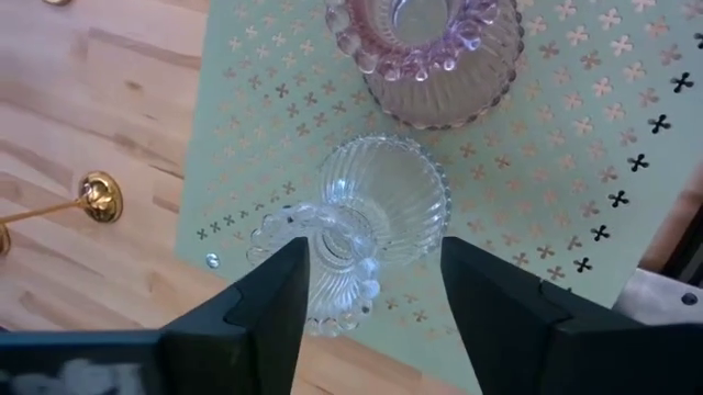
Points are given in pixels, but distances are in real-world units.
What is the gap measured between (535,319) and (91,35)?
0.507 metres

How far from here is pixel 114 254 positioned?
462mm

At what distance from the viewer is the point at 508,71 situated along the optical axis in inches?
5.75

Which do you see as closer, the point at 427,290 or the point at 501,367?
the point at 501,367

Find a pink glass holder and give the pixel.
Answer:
[434,45]

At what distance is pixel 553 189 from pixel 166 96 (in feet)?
1.256

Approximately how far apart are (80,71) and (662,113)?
52.9 centimetres

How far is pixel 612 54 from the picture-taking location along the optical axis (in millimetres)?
137

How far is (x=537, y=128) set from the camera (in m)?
0.151

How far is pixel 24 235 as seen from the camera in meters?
0.511

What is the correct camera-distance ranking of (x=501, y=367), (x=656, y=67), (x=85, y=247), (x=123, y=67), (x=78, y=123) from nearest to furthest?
(x=501, y=367), (x=656, y=67), (x=123, y=67), (x=78, y=123), (x=85, y=247)

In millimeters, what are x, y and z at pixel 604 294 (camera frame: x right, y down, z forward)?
(113, 44, 156)

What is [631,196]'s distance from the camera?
14.6 centimetres

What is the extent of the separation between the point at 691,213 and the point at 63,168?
65.5 cm

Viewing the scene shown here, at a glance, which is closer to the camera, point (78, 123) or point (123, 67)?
point (123, 67)

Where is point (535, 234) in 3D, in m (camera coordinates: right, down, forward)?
(0.083, 0.017, 0.160)

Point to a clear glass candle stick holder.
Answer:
(354, 224)

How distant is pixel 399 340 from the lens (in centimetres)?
19.1

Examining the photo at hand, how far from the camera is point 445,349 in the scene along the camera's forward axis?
7.24 inches
